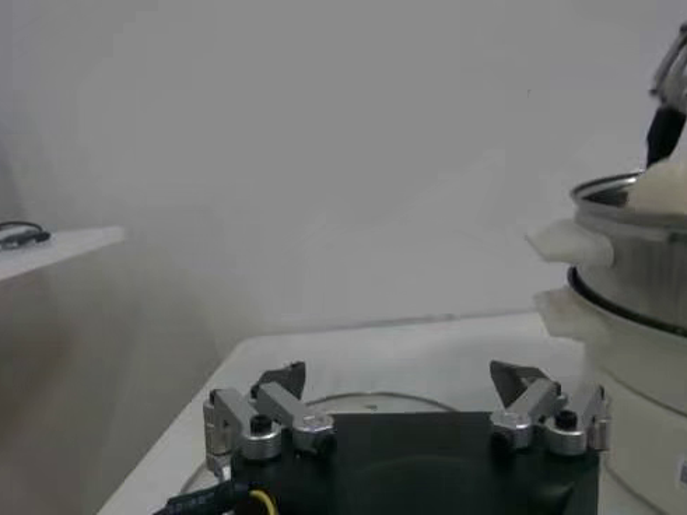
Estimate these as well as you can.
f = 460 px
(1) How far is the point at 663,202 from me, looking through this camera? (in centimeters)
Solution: Approx. 30.4 centimeters.
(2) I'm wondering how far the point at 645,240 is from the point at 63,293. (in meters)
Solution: Approx. 0.832 meters.
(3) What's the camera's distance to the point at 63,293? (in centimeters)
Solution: Approx. 78.7 centimeters.
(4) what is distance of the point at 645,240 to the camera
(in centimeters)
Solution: Approx. 26.6 centimeters.
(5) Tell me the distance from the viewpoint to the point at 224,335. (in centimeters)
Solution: Approx. 76.8 centimeters.
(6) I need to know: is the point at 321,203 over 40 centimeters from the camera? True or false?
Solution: True.
